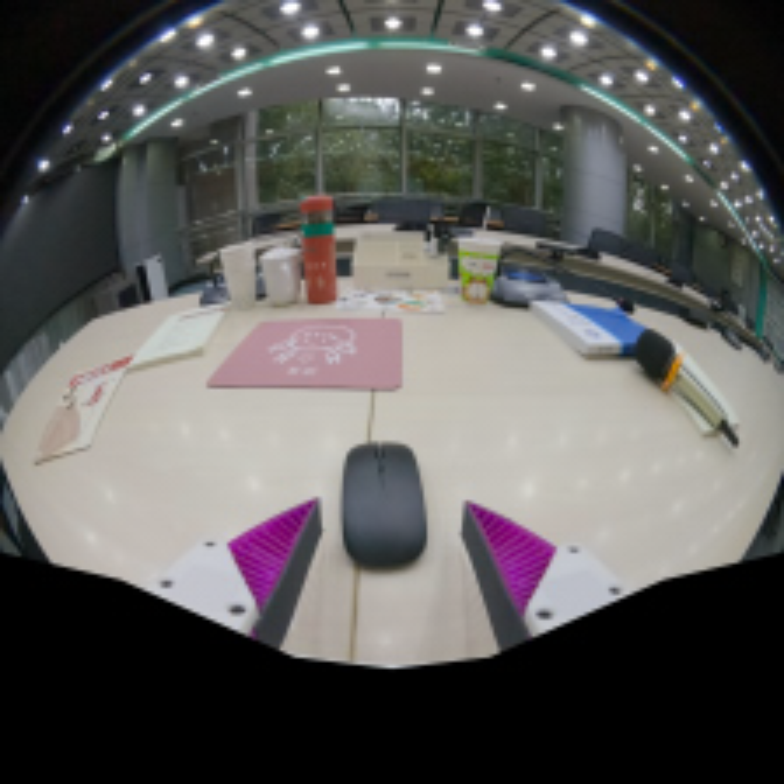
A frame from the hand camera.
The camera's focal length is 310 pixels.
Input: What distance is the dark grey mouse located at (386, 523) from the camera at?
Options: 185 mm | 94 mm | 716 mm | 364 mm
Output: 185 mm
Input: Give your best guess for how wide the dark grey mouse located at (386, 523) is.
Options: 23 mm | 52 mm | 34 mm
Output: 52 mm
